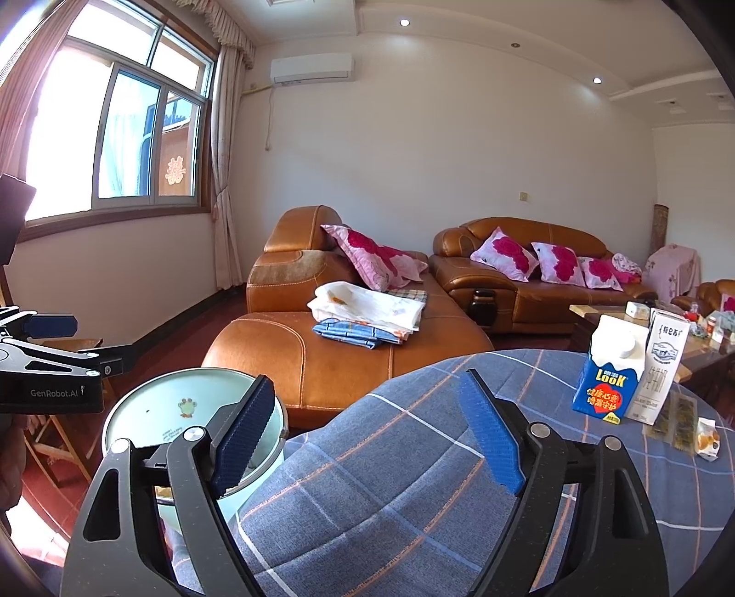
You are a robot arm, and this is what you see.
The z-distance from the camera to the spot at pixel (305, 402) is 75 centimetres.
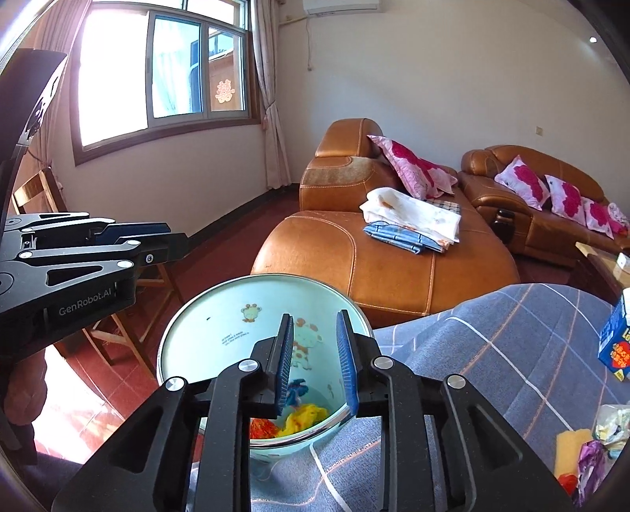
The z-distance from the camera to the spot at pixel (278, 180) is 252 centimetres.
